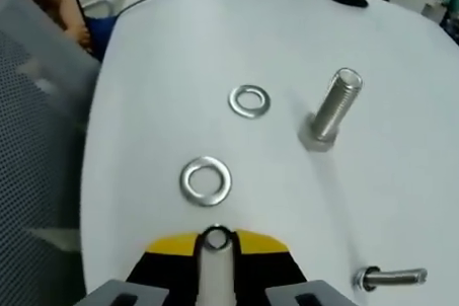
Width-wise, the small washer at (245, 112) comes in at 3.6 cm.
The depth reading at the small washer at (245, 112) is 17.7 cm.
